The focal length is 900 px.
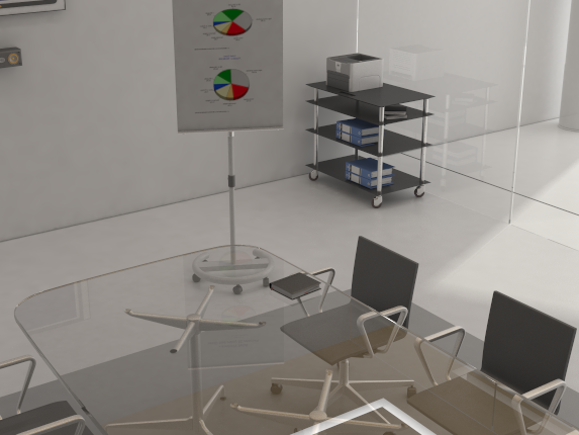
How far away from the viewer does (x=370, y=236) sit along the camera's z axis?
263 inches

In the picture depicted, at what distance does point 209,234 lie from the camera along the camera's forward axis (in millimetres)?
6718

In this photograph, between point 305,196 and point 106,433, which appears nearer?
point 106,433

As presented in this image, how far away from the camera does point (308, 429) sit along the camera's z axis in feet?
10.2

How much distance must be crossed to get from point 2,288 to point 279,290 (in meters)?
2.51

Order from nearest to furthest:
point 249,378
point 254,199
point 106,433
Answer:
point 106,433 < point 249,378 < point 254,199

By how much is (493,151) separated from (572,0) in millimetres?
1316

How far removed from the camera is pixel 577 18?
237 inches

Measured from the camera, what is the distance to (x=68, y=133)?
662 centimetres

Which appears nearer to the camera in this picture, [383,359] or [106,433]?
[106,433]

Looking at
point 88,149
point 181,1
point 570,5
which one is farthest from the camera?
point 88,149

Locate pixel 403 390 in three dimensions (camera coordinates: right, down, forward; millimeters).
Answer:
(418, 637, 3358)

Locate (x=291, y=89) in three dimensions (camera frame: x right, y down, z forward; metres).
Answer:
(0.02, -1.10, 7.70)

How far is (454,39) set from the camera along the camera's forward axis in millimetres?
6976

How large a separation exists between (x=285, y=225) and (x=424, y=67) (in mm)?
1749

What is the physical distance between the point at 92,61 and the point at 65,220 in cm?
124

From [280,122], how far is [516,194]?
2158mm

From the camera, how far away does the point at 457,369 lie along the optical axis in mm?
3504

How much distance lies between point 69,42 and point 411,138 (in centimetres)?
290

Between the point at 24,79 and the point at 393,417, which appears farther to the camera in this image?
the point at 24,79

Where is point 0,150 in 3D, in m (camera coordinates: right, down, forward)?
(-2.09, -0.49, 6.36)

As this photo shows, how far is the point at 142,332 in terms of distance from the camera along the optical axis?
12.3 feet

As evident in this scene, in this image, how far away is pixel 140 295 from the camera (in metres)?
4.08
